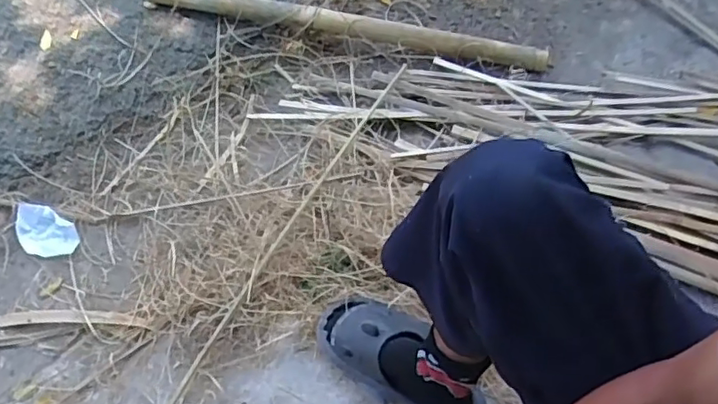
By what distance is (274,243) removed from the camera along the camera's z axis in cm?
106.9

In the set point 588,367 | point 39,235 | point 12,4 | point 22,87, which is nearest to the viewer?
point 588,367

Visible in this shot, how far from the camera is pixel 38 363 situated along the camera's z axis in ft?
3.295

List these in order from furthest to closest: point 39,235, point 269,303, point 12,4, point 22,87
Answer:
point 12,4, point 22,87, point 39,235, point 269,303

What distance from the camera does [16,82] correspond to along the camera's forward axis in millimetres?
1274

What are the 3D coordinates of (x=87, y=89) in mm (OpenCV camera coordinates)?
(-583, -242, 1265)

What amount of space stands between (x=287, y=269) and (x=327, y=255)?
0.075m

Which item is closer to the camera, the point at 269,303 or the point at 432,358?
the point at 432,358

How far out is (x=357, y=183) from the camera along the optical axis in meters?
1.134

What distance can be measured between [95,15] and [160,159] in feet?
1.442

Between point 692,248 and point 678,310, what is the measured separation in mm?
617

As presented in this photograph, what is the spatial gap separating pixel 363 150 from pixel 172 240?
40.9 centimetres

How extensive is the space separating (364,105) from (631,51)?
0.620 metres

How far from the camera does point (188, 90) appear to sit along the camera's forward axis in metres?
1.295

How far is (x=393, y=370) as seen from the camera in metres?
0.903

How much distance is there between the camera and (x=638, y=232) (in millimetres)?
1036

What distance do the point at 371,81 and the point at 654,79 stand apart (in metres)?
0.611

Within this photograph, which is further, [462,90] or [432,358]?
[462,90]

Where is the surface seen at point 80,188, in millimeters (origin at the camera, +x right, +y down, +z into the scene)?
(-557, -27, 1178)

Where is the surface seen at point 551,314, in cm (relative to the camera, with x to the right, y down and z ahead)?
(16.5, 9.6, 50.7)

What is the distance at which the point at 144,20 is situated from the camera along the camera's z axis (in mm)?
1381

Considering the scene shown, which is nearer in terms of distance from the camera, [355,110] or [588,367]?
[588,367]

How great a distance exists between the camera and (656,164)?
3.771 feet
